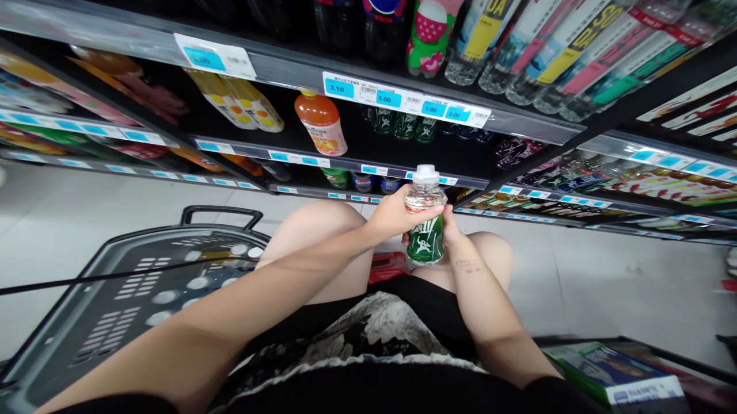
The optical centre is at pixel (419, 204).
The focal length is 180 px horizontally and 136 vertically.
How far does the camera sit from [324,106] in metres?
0.378

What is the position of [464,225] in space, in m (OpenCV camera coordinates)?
(0.257, 0.157, 1.053)

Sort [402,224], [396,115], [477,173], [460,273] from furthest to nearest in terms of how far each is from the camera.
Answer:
[477,173], [396,115], [460,273], [402,224]

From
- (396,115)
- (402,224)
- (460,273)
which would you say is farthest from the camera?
(396,115)

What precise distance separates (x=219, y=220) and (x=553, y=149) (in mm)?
1326

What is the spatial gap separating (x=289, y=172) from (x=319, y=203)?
1.978 feet

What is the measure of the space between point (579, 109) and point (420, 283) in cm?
59.0

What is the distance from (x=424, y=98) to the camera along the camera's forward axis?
0.299 metres

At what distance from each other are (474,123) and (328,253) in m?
0.371

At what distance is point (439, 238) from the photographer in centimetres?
32.3

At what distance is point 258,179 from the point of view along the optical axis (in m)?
0.763

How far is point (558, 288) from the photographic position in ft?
3.508

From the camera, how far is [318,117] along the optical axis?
389mm

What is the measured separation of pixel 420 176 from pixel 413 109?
0.169 m

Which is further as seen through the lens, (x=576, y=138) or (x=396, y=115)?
(x=396, y=115)

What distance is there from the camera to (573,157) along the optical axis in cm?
49.8

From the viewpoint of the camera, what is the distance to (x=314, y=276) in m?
0.229

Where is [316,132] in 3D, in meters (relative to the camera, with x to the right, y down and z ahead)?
(-0.238, -0.221, 0.421)

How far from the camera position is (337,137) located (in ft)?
1.515

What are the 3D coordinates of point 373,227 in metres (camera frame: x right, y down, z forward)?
(-0.068, 0.044, 0.266)

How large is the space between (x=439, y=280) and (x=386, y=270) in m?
0.187

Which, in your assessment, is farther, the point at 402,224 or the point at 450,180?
the point at 450,180

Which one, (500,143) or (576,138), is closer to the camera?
(576,138)
